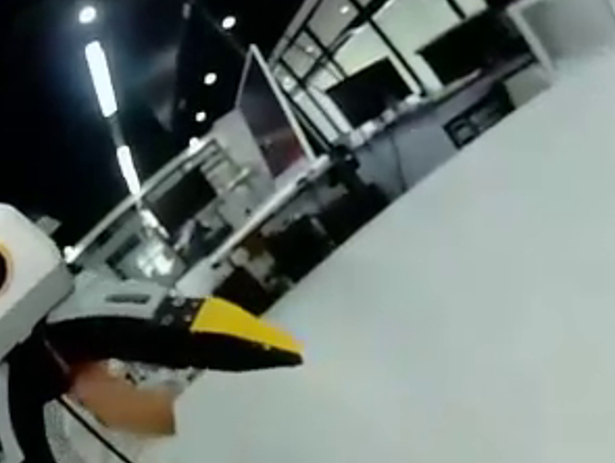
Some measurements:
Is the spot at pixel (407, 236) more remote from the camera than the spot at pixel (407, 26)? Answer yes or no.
No.
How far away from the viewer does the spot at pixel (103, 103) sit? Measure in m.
3.17 m.
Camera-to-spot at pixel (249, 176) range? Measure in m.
4.19 m.
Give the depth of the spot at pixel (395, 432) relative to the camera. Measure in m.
0.20 m.
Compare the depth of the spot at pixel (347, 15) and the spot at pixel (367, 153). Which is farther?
The spot at pixel (347, 15).
